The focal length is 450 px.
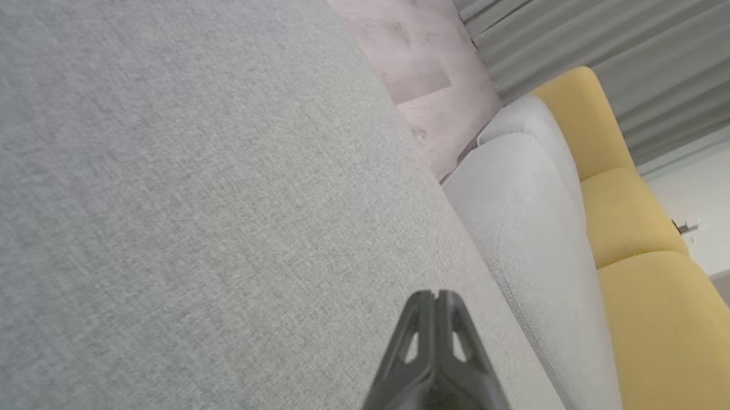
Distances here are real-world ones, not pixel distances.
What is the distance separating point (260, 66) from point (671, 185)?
10.035ft

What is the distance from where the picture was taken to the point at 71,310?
0.128 metres

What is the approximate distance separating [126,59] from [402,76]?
1574mm

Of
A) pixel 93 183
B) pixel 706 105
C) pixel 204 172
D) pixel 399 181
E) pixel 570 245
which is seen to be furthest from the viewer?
pixel 706 105

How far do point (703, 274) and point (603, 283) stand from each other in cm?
31.2

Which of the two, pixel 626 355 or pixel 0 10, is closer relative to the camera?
pixel 0 10

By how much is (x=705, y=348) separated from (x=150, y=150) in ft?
3.976

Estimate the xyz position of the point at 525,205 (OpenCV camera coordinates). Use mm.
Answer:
(309, -2, 838)

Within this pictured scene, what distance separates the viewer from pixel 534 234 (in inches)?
29.80

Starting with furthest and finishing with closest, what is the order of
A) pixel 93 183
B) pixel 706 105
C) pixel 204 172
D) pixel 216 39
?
pixel 706 105, pixel 216 39, pixel 204 172, pixel 93 183

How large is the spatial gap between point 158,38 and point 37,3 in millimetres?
44

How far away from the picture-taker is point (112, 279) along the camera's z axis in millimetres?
139

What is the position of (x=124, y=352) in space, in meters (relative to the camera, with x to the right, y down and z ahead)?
(-0.068, 0.042, 0.132)

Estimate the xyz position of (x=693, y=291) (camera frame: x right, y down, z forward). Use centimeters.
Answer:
(95.6, 24.2, 115.1)

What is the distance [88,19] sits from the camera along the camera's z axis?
0.605ft

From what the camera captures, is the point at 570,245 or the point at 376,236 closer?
the point at 376,236

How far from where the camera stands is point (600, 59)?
10.439 feet

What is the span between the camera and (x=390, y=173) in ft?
1.051

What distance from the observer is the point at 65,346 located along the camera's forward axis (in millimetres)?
122

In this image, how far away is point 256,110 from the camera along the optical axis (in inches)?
9.16

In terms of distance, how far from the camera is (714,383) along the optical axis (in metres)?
0.814

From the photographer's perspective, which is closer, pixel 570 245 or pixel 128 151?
pixel 128 151

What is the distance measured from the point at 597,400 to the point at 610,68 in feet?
10.417
